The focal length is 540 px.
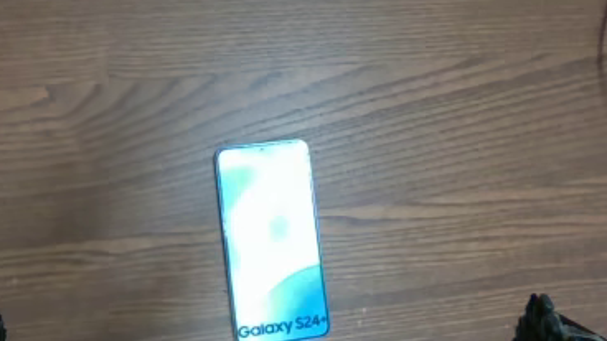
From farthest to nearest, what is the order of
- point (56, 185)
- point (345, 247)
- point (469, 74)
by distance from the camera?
point (469, 74)
point (345, 247)
point (56, 185)

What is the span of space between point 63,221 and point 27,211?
28 millimetres

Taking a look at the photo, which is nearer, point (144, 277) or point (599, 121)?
point (144, 277)

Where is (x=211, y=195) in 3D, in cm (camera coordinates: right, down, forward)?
(-7.4, 1.9, 42.8)

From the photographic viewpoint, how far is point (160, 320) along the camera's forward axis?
0.413 m

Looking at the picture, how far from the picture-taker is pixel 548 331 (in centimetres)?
9.3

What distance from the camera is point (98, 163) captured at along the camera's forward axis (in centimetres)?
41.0

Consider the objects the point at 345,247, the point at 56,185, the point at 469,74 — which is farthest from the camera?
the point at 469,74

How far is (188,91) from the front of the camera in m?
0.429

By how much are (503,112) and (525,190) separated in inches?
2.81

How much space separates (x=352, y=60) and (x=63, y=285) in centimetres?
29.6

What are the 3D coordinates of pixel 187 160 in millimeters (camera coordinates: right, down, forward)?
(-94, -8, 425)

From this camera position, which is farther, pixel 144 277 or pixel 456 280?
pixel 456 280

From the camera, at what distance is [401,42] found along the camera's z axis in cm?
47.4

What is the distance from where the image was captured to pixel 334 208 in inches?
17.70

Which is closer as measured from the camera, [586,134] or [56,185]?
[56,185]

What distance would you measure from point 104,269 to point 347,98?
24.0cm

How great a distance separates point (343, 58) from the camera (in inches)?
18.14

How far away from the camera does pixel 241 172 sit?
0.426 meters

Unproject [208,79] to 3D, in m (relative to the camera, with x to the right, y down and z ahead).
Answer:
(-0.078, -0.075, 0.433)

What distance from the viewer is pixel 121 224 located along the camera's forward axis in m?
0.411

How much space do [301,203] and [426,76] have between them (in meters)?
0.161

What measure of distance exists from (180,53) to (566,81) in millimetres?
353
